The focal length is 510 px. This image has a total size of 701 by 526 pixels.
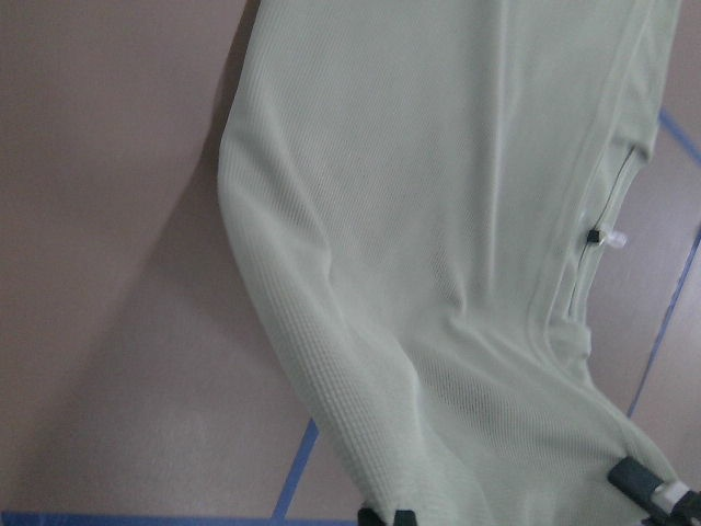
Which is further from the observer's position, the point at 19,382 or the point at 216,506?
the point at 216,506

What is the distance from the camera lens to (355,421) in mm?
180

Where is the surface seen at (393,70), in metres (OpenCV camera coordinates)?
(0.026, -0.118, 0.307)

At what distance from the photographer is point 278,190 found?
27.4cm

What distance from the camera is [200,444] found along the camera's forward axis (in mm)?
297

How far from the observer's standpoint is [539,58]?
0.369m

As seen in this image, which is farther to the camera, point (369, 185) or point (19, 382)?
point (369, 185)

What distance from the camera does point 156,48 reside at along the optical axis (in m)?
0.241

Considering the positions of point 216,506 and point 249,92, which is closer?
point 249,92

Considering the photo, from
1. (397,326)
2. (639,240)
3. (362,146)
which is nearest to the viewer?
(362,146)

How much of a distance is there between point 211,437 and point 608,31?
0.416m

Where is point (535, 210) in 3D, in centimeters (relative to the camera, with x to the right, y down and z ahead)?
(14.4, -4.3, 39.8)

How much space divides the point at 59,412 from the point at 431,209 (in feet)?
0.807

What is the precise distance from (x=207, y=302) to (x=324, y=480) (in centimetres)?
15.9

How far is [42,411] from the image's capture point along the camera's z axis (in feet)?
0.817

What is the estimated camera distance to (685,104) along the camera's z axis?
48.0cm

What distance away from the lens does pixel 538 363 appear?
1.421 feet

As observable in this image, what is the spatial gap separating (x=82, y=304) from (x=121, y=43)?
0.408ft

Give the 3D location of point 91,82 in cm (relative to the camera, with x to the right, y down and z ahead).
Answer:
(-11.8, -8.3, 23.0)

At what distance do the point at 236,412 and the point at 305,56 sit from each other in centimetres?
20.8

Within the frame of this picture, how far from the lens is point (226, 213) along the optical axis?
255 mm

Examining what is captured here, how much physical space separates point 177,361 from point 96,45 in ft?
0.527

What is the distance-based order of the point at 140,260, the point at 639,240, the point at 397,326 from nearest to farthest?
1. the point at 140,260
2. the point at 397,326
3. the point at 639,240
